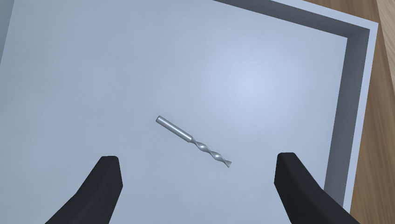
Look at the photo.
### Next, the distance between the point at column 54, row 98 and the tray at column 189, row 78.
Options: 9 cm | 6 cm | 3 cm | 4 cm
9 cm

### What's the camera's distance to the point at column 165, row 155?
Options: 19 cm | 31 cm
19 cm

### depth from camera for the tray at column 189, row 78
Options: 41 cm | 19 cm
19 cm

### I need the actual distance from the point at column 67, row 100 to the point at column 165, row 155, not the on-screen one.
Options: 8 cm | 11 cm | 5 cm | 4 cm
8 cm

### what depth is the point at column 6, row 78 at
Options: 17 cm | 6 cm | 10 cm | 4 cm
17 cm

